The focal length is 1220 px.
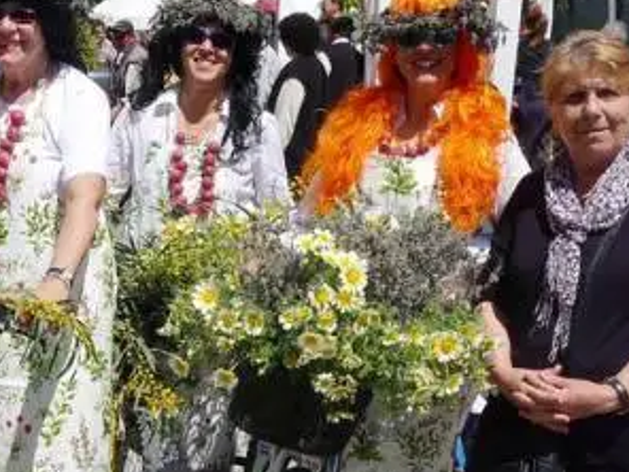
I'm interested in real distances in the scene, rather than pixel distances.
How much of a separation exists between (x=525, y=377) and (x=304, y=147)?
4895 mm

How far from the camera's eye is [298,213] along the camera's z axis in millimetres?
3647

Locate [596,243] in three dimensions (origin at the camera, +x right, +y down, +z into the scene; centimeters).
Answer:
(62, 2, 286)

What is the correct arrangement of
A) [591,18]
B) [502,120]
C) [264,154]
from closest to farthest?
[502,120] < [264,154] < [591,18]

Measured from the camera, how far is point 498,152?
3421 mm

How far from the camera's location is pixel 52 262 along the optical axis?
3082 mm

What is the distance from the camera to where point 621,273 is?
9.21 feet

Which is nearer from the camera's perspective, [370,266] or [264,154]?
[370,266]

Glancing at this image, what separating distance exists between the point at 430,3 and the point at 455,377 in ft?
3.74

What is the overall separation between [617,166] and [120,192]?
1847 mm

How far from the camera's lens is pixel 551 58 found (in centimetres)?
292

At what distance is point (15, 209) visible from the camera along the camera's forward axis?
3253mm

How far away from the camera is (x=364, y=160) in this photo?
351 cm

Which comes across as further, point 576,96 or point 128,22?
point 128,22

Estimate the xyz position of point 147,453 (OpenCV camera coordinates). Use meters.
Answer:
(-0.55, 0.73, 4.02)

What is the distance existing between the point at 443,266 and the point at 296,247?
1.14 ft

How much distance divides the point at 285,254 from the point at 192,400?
1.01 m

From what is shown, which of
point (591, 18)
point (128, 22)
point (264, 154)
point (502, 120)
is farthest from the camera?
point (591, 18)

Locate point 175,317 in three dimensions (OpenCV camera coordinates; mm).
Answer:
(-339, 200, 2955)

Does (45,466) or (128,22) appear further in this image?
(128,22)

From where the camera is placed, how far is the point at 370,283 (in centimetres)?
286

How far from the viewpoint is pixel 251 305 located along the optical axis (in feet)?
9.21

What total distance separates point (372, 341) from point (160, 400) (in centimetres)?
80
